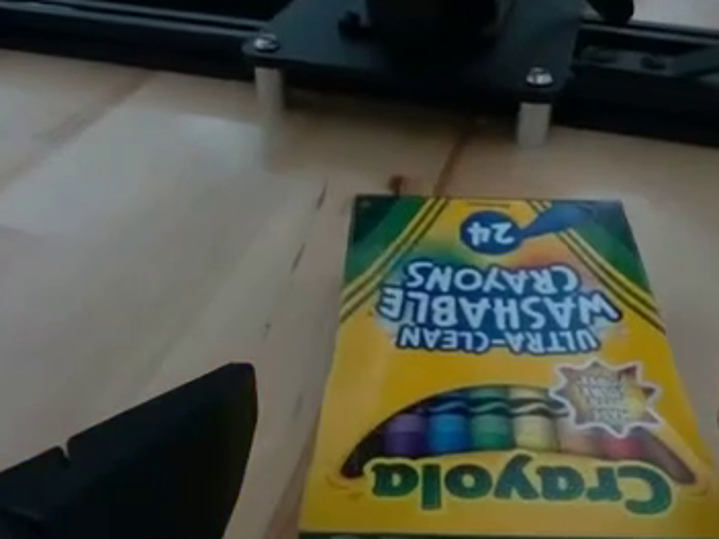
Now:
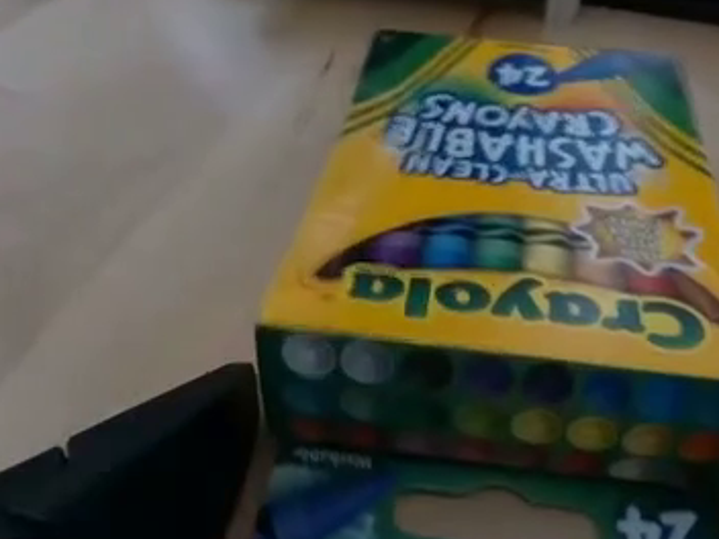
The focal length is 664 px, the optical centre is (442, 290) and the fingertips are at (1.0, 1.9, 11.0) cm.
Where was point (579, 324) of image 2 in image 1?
[568, 498]
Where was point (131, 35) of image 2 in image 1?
[146, 170]
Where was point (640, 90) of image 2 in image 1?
[592, 241]
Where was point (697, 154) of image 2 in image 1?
[648, 305]
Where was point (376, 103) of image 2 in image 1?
[366, 277]
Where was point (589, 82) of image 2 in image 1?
[548, 236]
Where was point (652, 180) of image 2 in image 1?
[613, 333]
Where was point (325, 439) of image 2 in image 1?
out of view
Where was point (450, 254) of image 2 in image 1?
[451, 435]
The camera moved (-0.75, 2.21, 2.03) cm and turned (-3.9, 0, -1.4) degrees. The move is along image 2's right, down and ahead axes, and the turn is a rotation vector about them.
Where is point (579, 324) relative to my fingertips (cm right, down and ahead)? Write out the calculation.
Same point in image 1: (568, 498)
Lens distortion: small
Without the rotation = (568, 498) rotated by (3.9, 0, 1.4) degrees = (561, 452)
Parallax in y = 452 − 324 = 128 px
Pixels from centre = 452 − 290 = 162 px
Depth = (focal length × move down − pixels from centre × move ahead) / parallax = (664 × 2.21 − 162 × 2.03) / 128 = (1467.44 − 328.86) / 128 = 1138.58 / 128 = 8.9 cm
Right of the camera = (x − centre x) × depth / focal length = (579 − 442) × 8.9 / 664 = 1.8 cm
Down from the camera = (y − centre y) × depth / focal length = (324 − 290) × 8.9 / 664 = 0.5 cm
From the fingertips = (right, down, depth) − fingertips = (1.8, 0.5, 8.9) − (1.0, 1.9, 11.0) = (0.8, -1.4, -2.1) cm
Between the fingers? no
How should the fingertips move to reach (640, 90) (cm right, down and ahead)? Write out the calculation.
Same point in image 1: (592, 241)
Lens distortion: small
Without the rotation = (592, 241) rotated by (3.9, 0, 1.4) degrees = (595, 199)
Parallax in y = 199 − 90 = 109 px
Pixels from centre = 199 − 290 = -91 px
Depth = (focal length × move down − pixels from centre × move ahead) / parallax = (664 × 2.21 − (-91) × 2.03) / 109 = (1467.44 − (-184.73)) / 109 = 1652.17 / 109 = 15.2 cm
Right of the camera = (x − centre x) × depth / focal length = (640 − 442) × 15.2 / 664 = 4.5 cm
Down from the camera = (y − centre y) × depth / focal length = (90 − 290) × 15.2 / 664 = -4.6 cm
From the fingertips = (right, down, depth) − fingertips = (4.5, -4.6, 15.2) − (1.0, 1.9, 11.0) = (3.5, -6.5, 4.2) cm
Between the fingers? no
